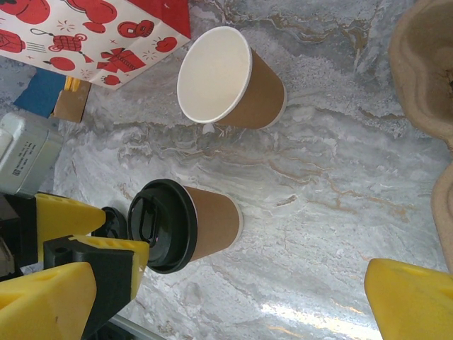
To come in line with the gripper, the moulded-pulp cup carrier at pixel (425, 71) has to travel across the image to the left.
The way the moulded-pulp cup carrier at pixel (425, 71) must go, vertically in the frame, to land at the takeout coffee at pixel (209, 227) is down.
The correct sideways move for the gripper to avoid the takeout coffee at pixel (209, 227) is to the right.
